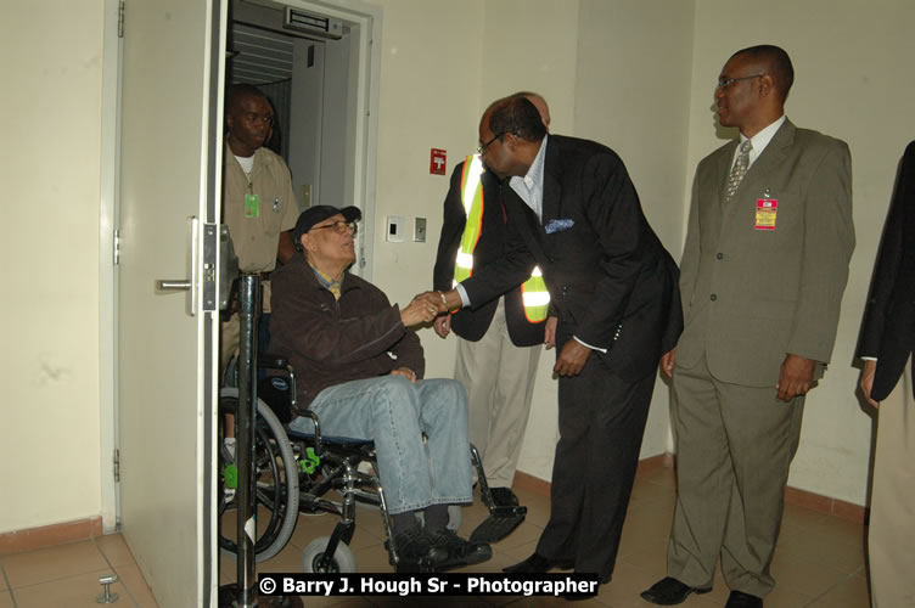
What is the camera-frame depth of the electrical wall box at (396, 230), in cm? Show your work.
Edge pixels: (395, 216), (395, 242)
Real span across the view ≈ 12.8 cm
Span in pixels = 242 - 216 = 26 px
Focal length ≈ 670 px
Depth = focal length × real span / span in pixels = 670 × 12.8 / 26 = 329.8 cm
